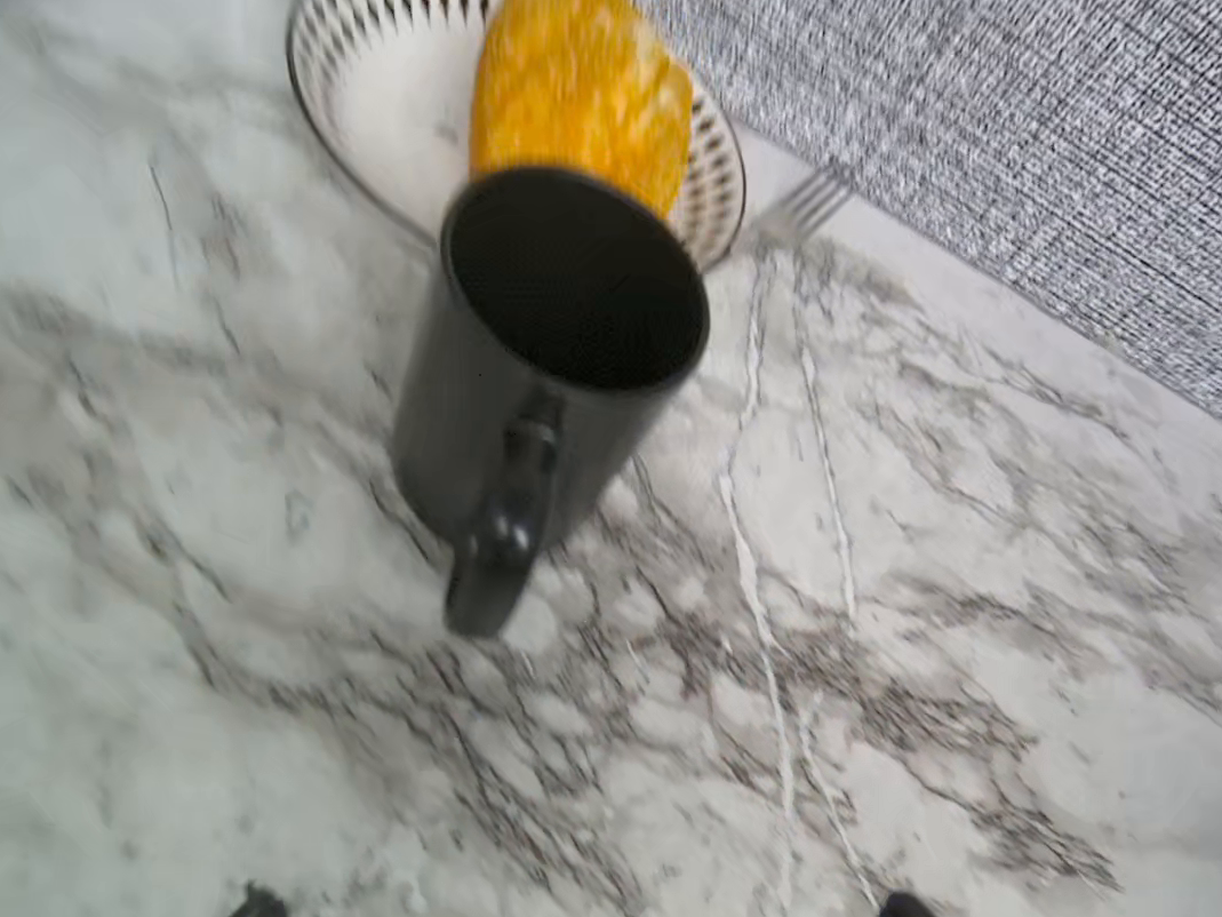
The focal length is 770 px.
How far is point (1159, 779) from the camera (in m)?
0.316
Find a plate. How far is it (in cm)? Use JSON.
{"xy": [392, 15], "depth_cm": 33.7}
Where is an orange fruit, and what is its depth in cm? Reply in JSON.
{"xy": [582, 92], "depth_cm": 27.3}
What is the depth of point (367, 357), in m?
0.271
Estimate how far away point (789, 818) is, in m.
0.250
